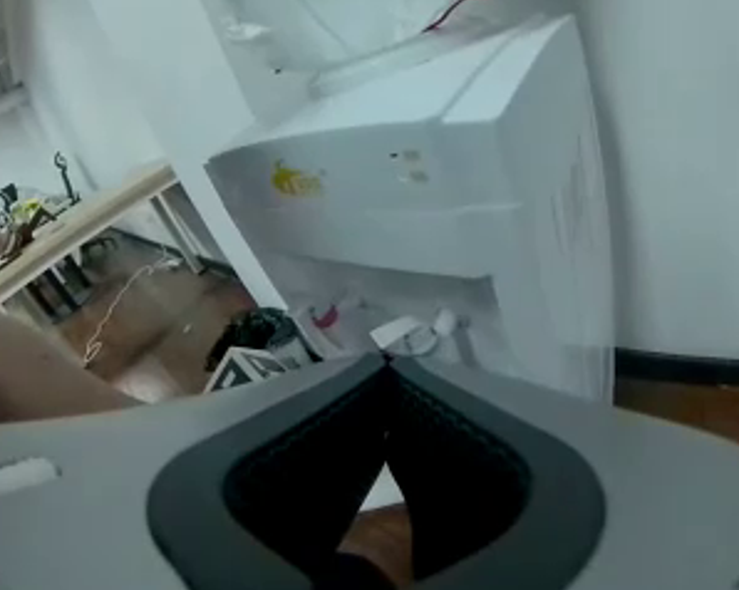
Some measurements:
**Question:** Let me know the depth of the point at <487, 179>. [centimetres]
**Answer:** approx. 14.6 cm

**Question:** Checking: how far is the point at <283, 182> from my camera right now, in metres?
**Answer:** approx. 0.239 m

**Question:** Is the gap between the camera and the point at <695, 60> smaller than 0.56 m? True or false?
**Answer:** true

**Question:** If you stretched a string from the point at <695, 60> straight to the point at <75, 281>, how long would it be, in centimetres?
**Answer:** approx. 376.1 cm

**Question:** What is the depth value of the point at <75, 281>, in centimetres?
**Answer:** approx. 277.6 cm

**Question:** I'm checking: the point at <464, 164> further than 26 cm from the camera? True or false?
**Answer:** false

